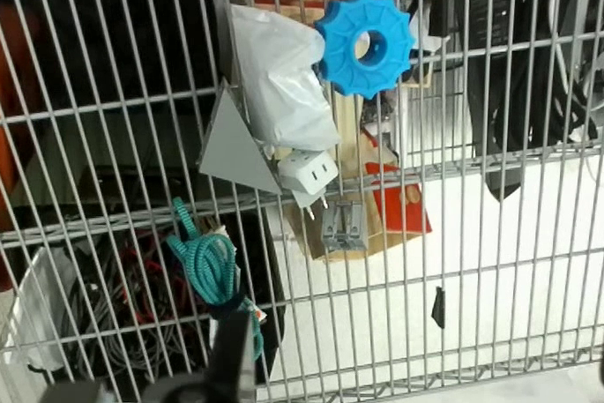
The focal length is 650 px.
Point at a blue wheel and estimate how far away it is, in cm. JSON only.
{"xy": [366, 42], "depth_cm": 52.4}
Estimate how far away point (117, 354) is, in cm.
72.2
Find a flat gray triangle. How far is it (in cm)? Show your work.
Position in the image: (234, 151)
Edges: (199, 165), (253, 138)
Apparent size = sqrt((253 - 199)^2 + (165 - 138)^2) = 60 px
Real size: about 5.1 cm
Distance from the camera = focal length * real size / apparent size = 650 * 5.1 / 60 = 55.2 cm
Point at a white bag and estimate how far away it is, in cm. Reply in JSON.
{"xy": [279, 79], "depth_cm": 50.1}
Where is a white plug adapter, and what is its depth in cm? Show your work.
Position in the image: (309, 174)
Edges: (285, 189), (330, 156)
Apparent size = sqrt((330 - 285)^2 + (189 - 156)^2) = 56 px
Real size: about 4.9 cm
Distance from the camera = focal length * real size / apparent size = 650 * 4.9 / 56 = 56.9 cm
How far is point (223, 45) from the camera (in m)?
0.54
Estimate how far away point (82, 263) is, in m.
0.69
